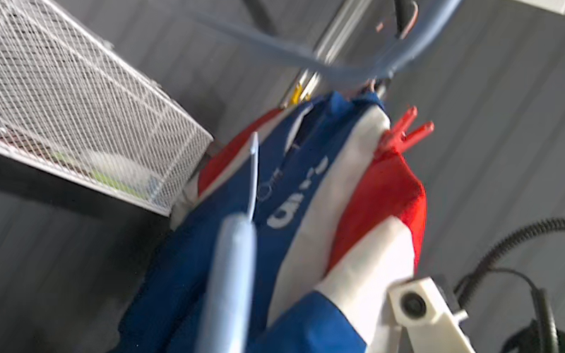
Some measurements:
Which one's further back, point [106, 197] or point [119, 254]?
point [119, 254]
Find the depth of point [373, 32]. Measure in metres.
0.997 meters
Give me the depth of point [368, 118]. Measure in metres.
0.564 meters
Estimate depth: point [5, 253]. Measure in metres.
0.533 meters
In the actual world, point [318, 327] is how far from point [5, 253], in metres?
0.384 meters
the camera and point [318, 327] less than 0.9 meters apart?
yes
